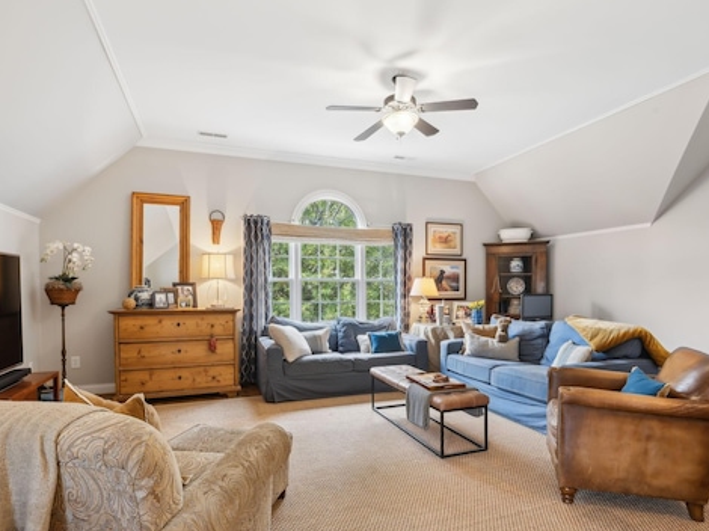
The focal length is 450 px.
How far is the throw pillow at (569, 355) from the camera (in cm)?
394.9
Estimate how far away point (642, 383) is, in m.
2.596
